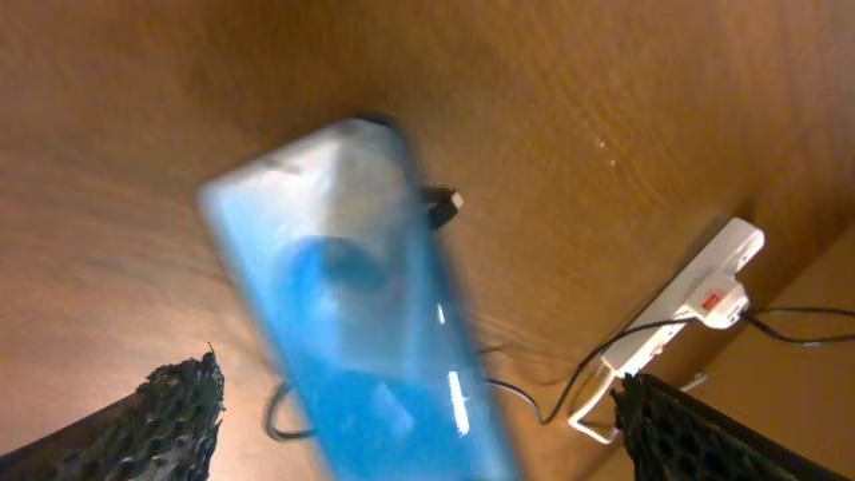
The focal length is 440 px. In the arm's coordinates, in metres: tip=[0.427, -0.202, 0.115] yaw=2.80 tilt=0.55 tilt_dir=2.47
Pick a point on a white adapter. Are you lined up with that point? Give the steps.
White adapter: pixel (704, 295)
Going straight down, the gripper lands at: (282, 173)
Gap right in the picture ≈ 0.360 m
Gap up in the picture ≈ -0.201 m
Picture right, in the arm's axes = (cos(yaw), sin(yaw)) = (cos(2.80), sin(2.80)) = (-0.942, 0.335)
Picture up, in the arm's axes = (-sin(yaw), cos(yaw)) = (-0.335, -0.942)
Move = gap right × picture right + gap up × picture up = 0.360 × (-0.942, 0.335) + (-0.201) × (-0.335, -0.942) = (-0.272, 0.310) m
New position = tip + move = (0.427, -0.202) + (-0.272, 0.310) = (0.155, 0.108) m
Distance to move = √((-0.272)² + 0.310²) = 0.412 m
Lined up (within 0.02 m)? 0.412 ≥ 0.02, so no
